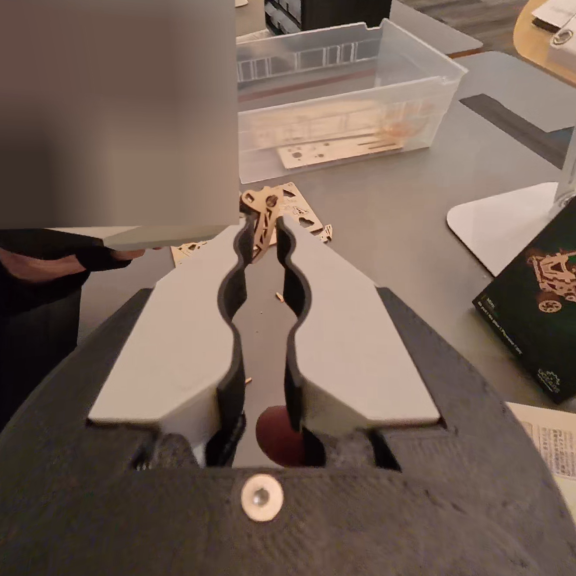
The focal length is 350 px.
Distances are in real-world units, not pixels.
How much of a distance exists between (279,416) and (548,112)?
58.1cm

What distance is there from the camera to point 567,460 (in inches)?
9.12

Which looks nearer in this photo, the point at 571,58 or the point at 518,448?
the point at 518,448

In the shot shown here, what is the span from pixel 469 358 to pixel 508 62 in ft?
2.03

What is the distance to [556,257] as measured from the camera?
0.834 feet

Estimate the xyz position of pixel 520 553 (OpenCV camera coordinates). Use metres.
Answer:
(0.029, 0.033, 0.050)

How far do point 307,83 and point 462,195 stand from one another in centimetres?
31.4

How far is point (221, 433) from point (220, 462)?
18mm

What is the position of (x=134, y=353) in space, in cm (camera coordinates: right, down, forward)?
(-3.3, 1.4, 7.5)

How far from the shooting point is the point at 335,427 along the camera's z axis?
0.238 feet

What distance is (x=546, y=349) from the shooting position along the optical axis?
27.2 cm

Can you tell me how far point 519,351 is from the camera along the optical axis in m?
0.29

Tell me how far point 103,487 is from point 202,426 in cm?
2.2

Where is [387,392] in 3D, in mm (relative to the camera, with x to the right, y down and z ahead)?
(19, 20, 72)

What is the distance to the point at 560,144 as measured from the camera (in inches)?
18.68

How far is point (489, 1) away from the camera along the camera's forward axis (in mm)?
2664

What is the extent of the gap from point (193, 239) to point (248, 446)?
175 millimetres

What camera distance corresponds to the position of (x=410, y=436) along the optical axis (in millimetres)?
66

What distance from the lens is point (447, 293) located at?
1.119ft
